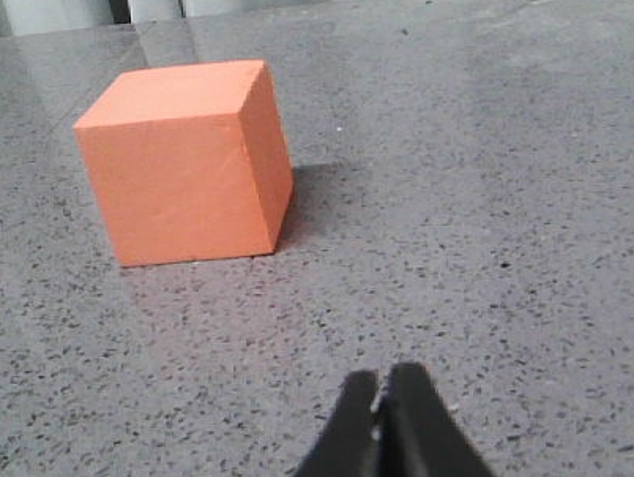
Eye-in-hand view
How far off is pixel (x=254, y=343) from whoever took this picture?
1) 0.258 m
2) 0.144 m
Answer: 1) 0.258 m
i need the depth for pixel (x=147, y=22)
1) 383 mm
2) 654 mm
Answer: 2) 654 mm
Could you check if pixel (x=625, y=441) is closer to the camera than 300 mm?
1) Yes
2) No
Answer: 1) Yes
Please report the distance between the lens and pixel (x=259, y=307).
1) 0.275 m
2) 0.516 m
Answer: 1) 0.275 m
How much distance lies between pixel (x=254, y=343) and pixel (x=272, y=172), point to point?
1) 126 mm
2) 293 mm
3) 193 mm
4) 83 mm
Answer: 4) 83 mm
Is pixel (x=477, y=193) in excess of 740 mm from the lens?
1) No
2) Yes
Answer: 1) No
